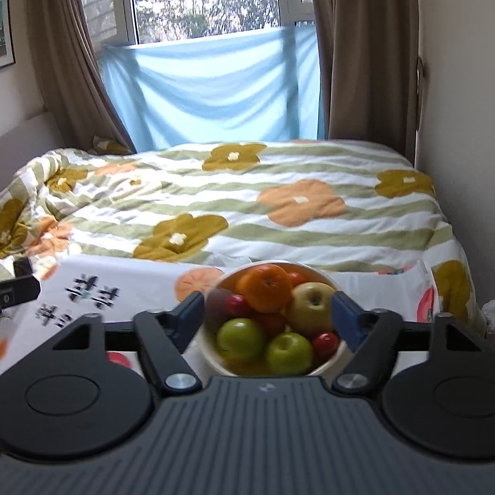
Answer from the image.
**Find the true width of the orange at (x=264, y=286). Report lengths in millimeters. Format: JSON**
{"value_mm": 62}

